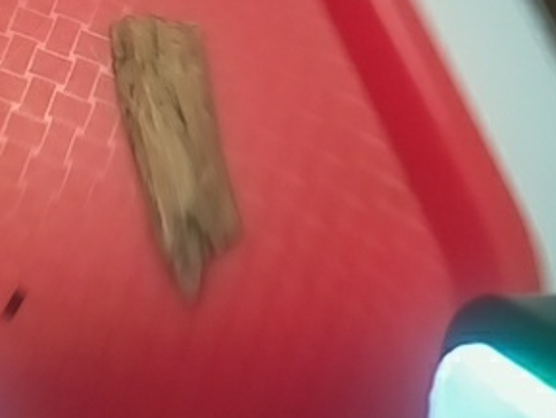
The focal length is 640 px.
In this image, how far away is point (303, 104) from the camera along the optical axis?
17.5 cm

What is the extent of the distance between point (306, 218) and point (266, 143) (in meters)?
0.023

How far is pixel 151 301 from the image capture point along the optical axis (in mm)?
161

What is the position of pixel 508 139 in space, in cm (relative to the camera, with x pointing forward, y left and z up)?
(19.9, -6.9, 2.1)

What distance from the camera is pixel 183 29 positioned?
162 millimetres

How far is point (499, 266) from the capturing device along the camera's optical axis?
175mm

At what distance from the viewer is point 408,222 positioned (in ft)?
0.602

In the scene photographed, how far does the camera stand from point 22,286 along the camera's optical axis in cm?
15.0

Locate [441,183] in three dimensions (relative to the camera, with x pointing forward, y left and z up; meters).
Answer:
(0.176, -0.044, 0.007)

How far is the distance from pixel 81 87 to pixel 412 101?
0.284 feet

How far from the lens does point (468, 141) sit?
172 millimetres

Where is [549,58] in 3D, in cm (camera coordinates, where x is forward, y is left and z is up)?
(20.5, -8.5, 4.7)

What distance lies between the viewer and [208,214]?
165mm

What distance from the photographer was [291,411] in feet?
0.566

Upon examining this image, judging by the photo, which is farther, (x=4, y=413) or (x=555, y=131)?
(x=555, y=131)

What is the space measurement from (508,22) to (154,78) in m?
0.114

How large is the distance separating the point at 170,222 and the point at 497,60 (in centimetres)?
11.2

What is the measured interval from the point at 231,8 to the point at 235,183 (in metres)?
0.048

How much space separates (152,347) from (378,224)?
0.069 meters
